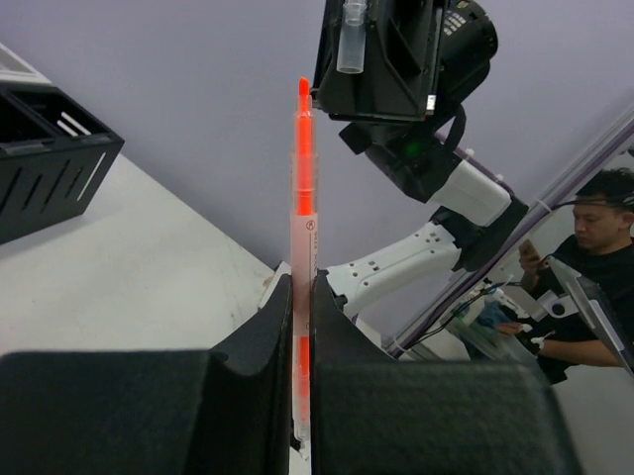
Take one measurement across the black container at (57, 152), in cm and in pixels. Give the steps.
True span ~ 16.0 cm
Edges: (61, 92), (61, 221)
Apparent span = 221 - 92 = 129 px
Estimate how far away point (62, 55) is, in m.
0.73
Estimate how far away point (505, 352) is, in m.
1.35
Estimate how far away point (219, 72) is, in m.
0.71
